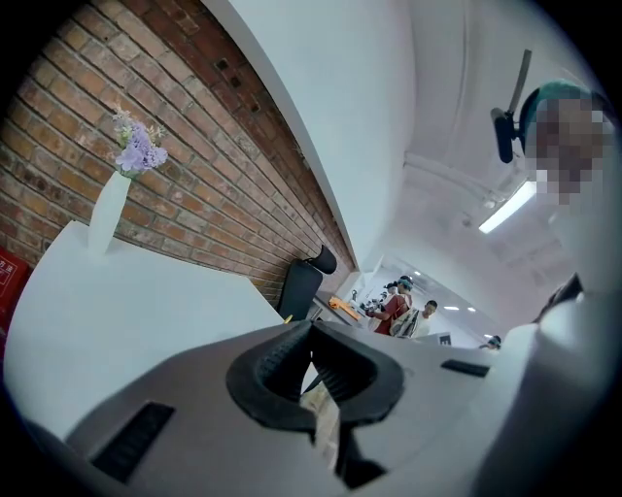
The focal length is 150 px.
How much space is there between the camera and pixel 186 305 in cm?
34.4

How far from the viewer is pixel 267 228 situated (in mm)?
788

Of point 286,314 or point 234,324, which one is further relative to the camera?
point 286,314

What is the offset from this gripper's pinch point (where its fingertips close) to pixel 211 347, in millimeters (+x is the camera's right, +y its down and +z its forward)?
(-60, -2, -50)

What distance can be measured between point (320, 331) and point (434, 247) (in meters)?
3.832

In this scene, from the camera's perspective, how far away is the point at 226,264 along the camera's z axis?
69.2 cm

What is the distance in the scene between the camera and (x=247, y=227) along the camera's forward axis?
685mm

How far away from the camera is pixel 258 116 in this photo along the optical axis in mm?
434

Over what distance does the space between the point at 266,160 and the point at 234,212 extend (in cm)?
26.8

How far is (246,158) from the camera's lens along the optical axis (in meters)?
0.506

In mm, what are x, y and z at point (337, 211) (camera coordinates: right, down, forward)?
(196, -277, 1032)

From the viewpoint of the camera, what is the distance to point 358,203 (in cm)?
118.0

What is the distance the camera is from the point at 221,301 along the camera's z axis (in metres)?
0.484

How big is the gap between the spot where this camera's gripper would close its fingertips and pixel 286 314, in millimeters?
1029

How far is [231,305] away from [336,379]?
0.557 m

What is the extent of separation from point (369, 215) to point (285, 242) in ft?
3.668

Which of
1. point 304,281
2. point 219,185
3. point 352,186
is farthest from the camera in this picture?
point 304,281

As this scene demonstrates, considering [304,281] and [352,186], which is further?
[304,281]

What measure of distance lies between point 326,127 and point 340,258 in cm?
173.2

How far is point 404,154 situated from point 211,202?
225.2cm

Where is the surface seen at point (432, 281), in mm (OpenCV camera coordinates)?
(2735, 711, 2692)

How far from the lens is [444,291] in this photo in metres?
2.693

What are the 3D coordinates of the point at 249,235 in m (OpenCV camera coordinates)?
(-0.313, -0.071, 0.717)

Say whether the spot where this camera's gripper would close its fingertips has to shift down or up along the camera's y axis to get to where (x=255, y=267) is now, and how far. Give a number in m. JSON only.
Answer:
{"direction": "down", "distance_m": 0.058}

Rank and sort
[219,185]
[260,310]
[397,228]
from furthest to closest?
[397,228] > [260,310] > [219,185]

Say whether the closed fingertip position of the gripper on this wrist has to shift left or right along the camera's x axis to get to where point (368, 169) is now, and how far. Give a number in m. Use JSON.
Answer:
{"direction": "right", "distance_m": 0.442}

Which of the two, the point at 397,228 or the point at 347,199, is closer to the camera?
the point at 347,199
